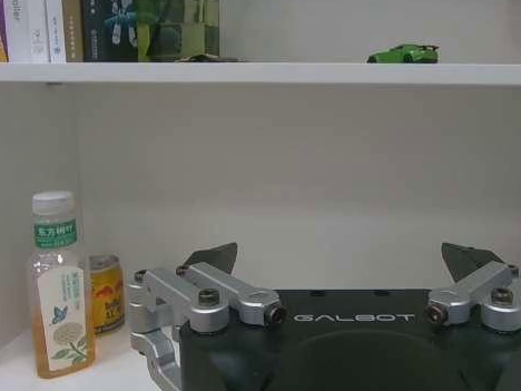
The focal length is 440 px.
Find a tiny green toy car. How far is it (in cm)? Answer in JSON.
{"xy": [406, 52], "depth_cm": 45.7}
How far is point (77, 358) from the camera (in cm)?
49.9
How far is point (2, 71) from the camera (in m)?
0.426
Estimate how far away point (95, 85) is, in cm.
67.3
